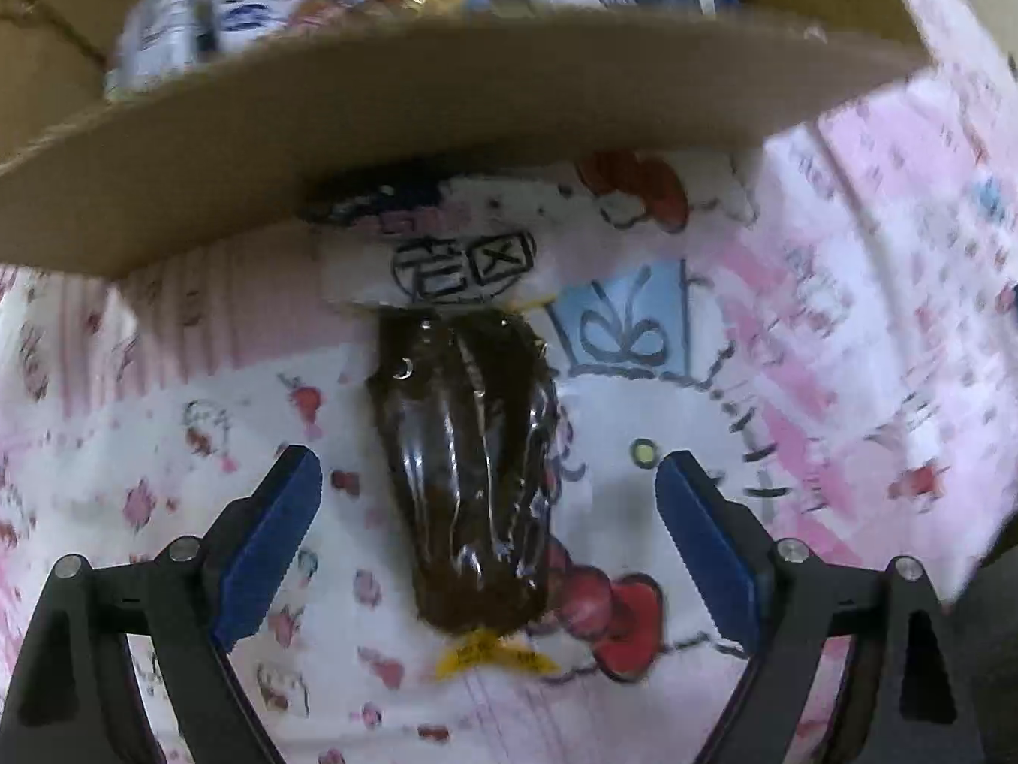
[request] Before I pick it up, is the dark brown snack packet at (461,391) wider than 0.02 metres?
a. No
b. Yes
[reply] b.
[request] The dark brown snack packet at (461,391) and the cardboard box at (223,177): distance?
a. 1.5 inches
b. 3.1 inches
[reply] b.
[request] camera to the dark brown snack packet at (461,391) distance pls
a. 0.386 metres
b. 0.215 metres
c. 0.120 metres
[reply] c.
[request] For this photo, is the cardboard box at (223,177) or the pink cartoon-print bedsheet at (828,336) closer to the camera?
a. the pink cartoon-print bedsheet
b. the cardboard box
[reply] b.
